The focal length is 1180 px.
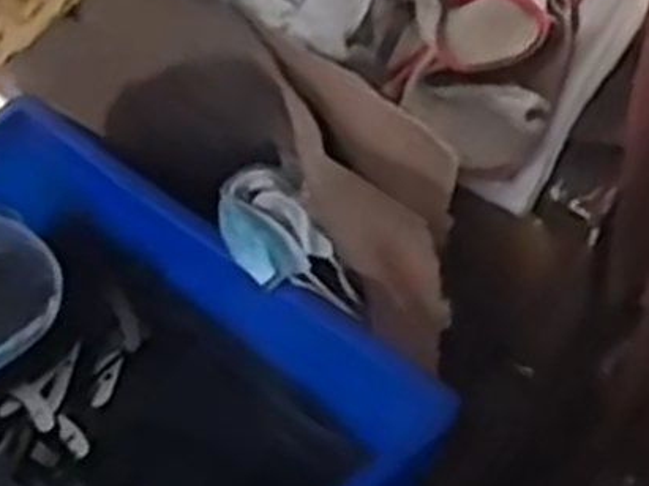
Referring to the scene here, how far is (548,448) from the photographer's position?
0.71 metres

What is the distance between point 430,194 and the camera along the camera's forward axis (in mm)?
595

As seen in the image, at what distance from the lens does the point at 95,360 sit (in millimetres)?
849

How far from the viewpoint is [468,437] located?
0.70m

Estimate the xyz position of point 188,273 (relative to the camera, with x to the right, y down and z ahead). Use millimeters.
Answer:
(-99, 23, 866)

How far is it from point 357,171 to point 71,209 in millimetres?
347

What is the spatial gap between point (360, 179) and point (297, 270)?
169mm

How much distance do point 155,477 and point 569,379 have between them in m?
0.29

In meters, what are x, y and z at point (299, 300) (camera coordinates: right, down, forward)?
(-0.017, 0.041, 0.821)

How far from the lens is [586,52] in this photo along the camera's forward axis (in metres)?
0.67

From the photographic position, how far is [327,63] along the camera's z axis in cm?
62.3

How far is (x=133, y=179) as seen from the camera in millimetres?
893

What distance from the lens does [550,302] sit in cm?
67.7

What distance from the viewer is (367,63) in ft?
2.08

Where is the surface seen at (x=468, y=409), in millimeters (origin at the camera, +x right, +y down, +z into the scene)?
(86, 99, 696)
